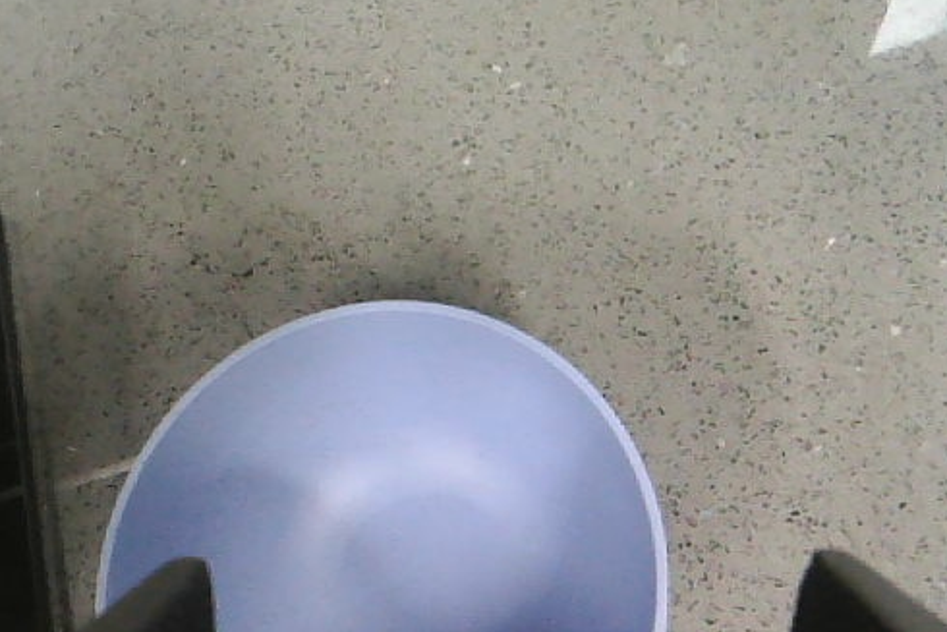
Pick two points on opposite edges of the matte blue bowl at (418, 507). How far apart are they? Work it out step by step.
Real size ~ 14.8 cm
Edges: (101, 575), (665, 575)
Apparent size = 665 - 101 = 564 px
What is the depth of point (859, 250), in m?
0.338
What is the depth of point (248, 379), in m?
0.274
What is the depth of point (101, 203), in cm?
37.9
